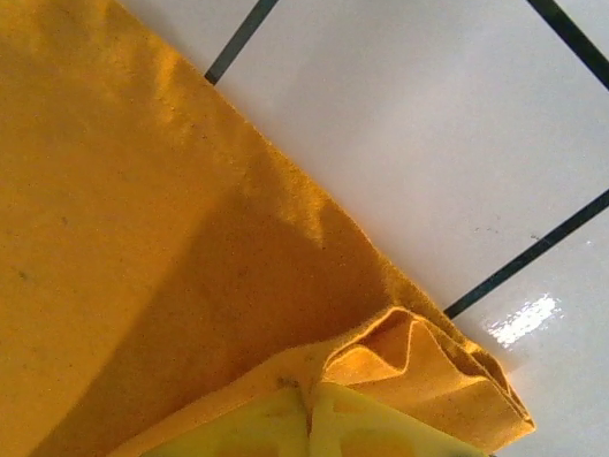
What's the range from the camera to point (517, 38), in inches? Roughly 4.4in.
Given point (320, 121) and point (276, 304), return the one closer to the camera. Point (320, 121).
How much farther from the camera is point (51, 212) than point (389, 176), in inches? Roughly 1.0in.
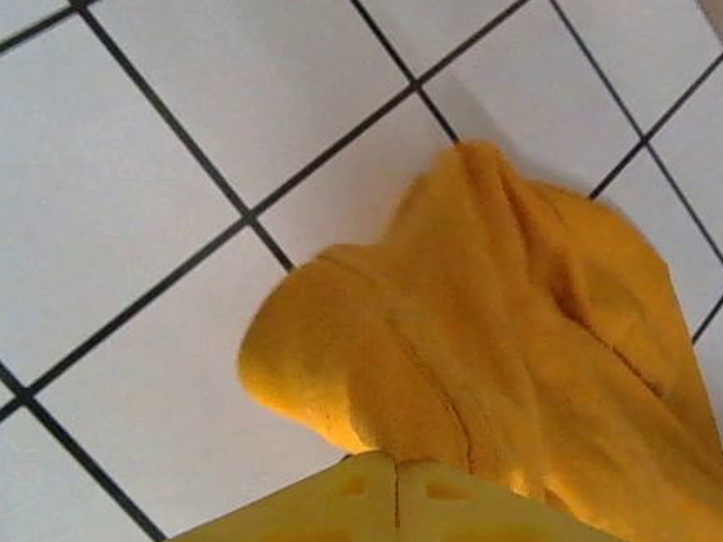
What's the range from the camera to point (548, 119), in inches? Roughly 12.9in.
